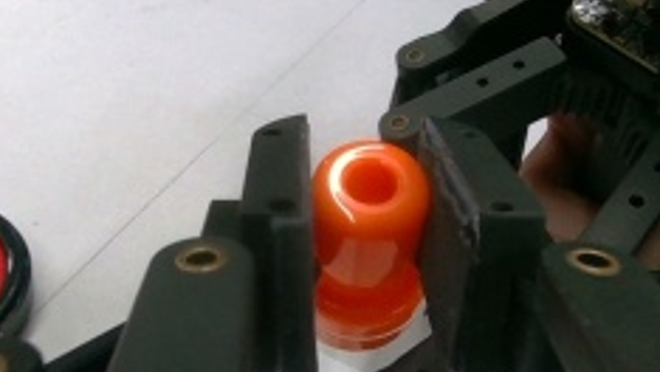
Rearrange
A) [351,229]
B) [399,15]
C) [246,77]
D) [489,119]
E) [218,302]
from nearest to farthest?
1. [218,302]
2. [351,229]
3. [489,119]
4. [246,77]
5. [399,15]

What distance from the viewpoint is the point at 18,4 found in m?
0.307

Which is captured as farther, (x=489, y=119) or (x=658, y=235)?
(x=489, y=119)

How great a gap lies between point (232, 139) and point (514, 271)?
0.653 feet

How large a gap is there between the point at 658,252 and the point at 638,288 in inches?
3.07

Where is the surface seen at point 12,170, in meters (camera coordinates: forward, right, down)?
(0.224, -0.117, -0.006)

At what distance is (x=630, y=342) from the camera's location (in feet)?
0.205

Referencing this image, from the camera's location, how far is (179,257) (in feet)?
0.251

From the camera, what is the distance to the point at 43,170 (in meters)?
0.227

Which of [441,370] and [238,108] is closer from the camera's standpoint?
[441,370]

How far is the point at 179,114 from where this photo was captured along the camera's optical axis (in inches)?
10.74

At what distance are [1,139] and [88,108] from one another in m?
0.039

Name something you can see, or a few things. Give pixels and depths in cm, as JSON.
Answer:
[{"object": "orange stamp", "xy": [370, 243], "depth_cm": 10.0}]

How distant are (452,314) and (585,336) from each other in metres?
0.026

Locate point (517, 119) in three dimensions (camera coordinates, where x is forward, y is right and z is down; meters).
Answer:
(0.166, 0.050, -0.017)

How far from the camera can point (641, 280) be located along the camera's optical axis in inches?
2.85

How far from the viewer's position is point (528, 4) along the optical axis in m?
0.169

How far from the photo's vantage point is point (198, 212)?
0.757ft
